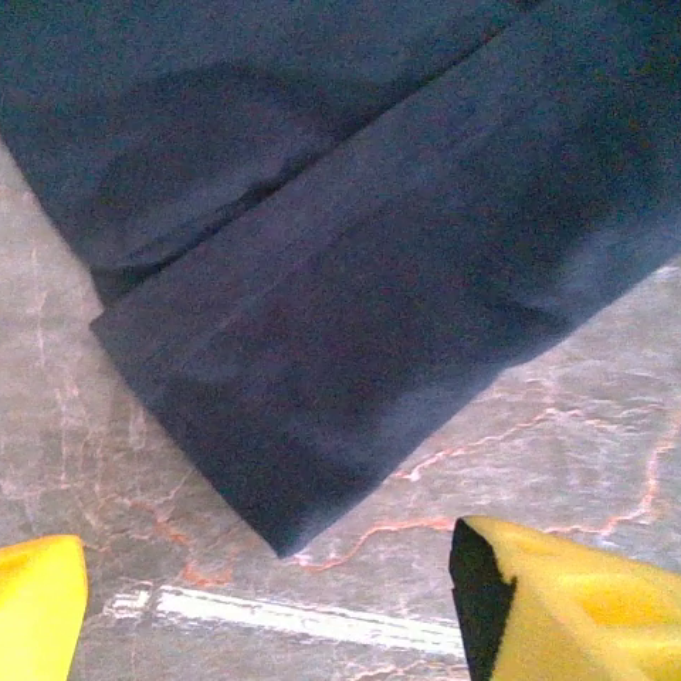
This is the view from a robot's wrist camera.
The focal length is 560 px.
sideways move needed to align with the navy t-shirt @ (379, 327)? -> It comes to 1.3 inches right.
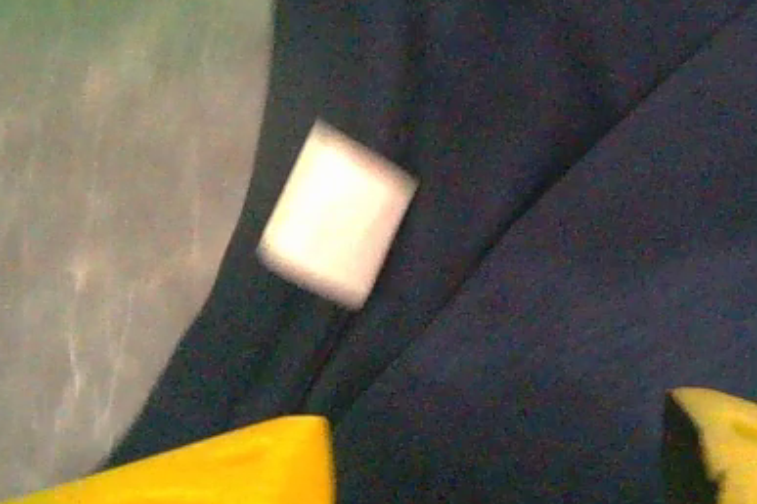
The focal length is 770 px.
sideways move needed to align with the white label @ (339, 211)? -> It comes to 1.2 inches left.
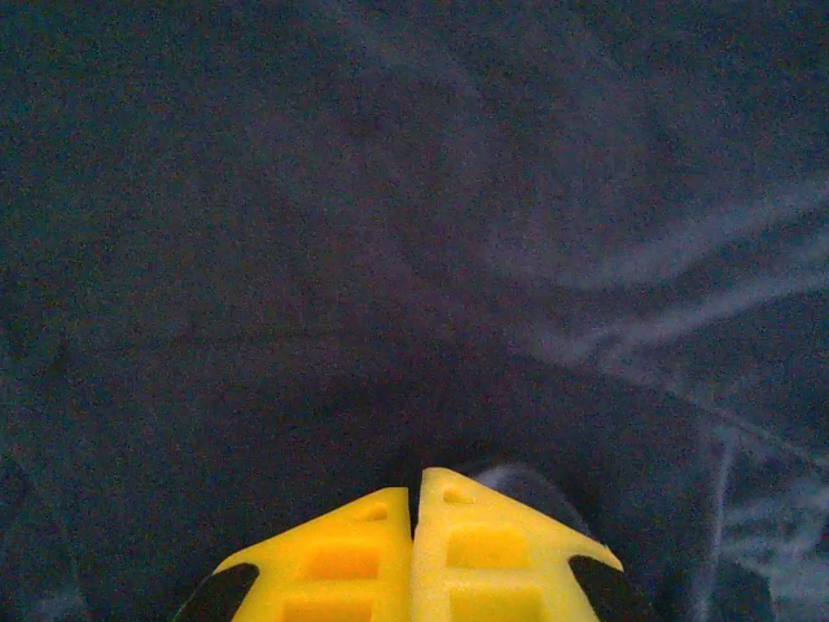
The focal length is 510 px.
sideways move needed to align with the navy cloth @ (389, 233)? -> It comes to 0.3 inches left.
